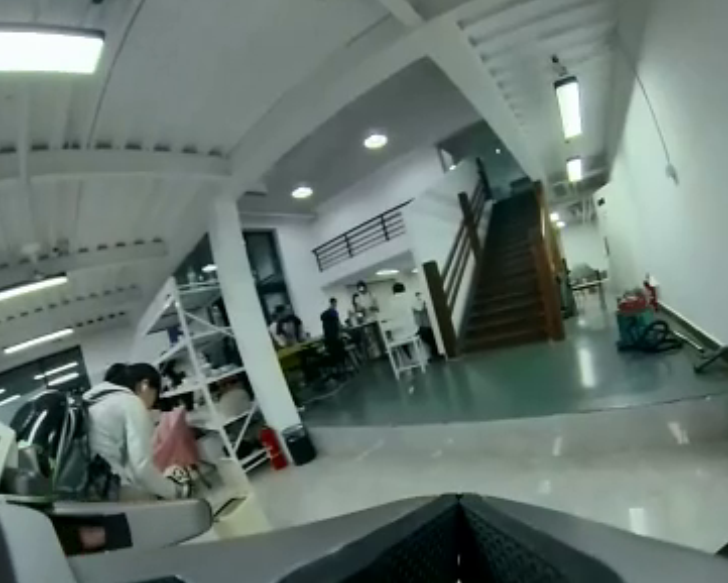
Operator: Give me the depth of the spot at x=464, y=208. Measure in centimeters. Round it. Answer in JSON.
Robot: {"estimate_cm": 530}
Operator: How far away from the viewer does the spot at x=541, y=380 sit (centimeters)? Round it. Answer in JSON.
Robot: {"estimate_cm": 194}
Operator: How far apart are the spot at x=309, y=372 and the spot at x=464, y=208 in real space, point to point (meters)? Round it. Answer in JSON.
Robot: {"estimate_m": 3.97}
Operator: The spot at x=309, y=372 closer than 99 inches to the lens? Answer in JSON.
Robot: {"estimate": false}
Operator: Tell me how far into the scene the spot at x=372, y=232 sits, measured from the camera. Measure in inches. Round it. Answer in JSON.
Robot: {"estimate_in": 266}
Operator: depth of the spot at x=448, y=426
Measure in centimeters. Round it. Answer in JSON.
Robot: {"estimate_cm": 183}
